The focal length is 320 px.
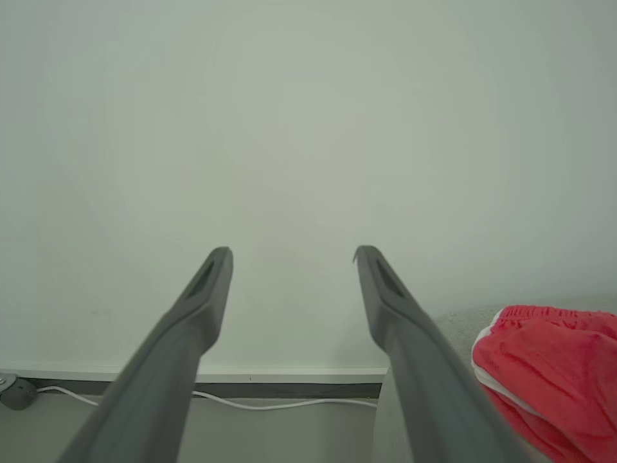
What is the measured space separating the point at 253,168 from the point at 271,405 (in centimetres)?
40.3

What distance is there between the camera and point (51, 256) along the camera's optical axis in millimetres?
440

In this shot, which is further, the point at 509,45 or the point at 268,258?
the point at 268,258

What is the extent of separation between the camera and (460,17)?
317mm

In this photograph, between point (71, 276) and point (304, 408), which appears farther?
point (304, 408)

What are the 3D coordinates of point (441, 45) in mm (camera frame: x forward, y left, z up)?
(330, -136, 190)

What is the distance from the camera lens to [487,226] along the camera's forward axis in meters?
0.426

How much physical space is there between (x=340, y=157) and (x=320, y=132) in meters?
0.038

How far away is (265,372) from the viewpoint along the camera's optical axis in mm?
536

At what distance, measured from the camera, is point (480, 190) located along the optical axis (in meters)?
0.404

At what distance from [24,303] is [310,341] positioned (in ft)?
1.550

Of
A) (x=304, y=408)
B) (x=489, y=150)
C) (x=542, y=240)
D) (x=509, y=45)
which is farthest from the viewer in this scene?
(x=304, y=408)

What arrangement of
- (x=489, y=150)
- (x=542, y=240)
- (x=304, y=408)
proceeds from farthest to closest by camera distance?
(x=304, y=408) → (x=542, y=240) → (x=489, y=150)

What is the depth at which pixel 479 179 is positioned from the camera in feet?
1.305

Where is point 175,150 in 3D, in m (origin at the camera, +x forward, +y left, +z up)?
(0.377, 0.163, 0.099)

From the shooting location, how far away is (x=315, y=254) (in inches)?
17.55

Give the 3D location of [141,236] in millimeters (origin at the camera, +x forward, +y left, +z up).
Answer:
(428, 234, -7)

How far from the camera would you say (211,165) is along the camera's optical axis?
0.387 m

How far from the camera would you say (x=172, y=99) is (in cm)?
35.0

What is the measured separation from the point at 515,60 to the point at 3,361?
2.986 feet

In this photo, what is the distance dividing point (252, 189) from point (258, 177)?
0.059ft

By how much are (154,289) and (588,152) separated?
59.1 centimetres

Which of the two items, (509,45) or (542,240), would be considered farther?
(542,240)
